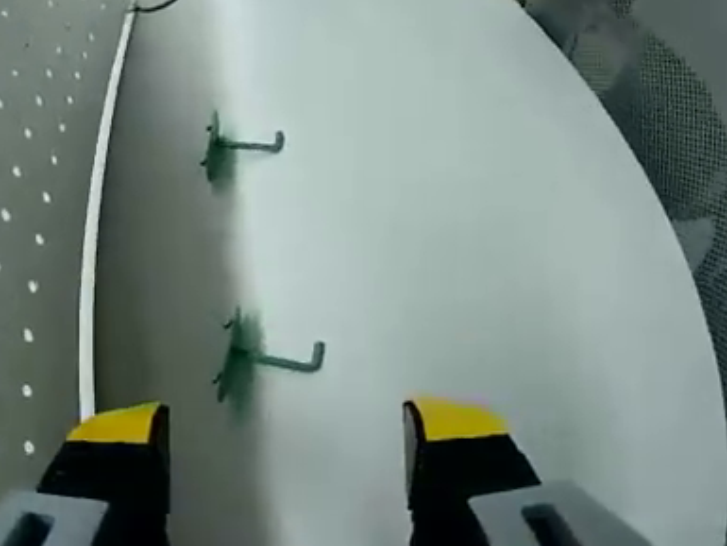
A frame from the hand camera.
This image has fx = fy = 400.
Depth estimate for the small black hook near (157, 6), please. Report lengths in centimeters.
Around 29.1 cm.

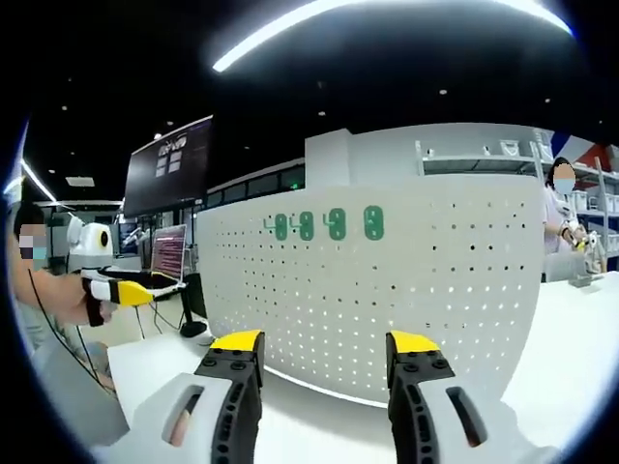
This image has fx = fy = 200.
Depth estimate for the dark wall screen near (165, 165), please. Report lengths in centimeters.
Around 62.2 cm.

